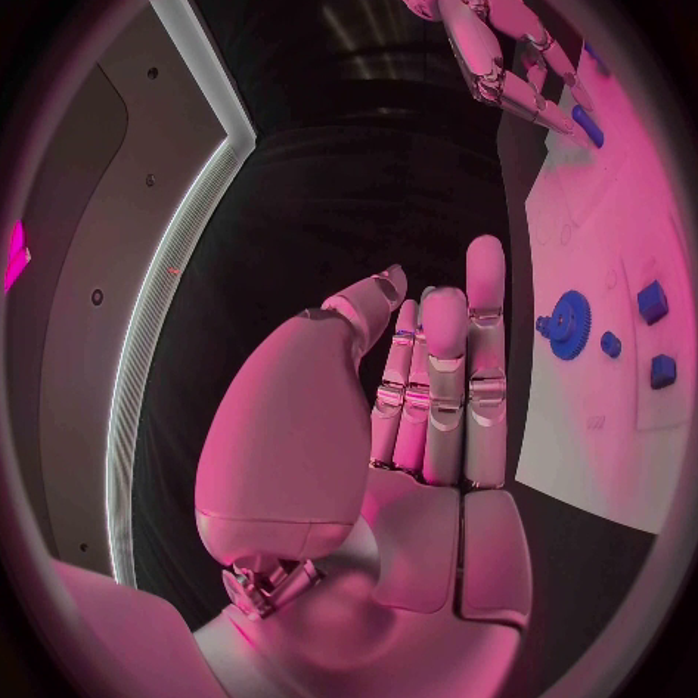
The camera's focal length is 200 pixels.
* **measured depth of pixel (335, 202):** 30.3 inches
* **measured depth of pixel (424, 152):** 28.5 inches
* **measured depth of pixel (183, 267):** 42.2 inches
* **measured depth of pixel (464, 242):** 22.7 inches
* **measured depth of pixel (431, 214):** 24.8 inches
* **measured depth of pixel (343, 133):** 36.6 inches
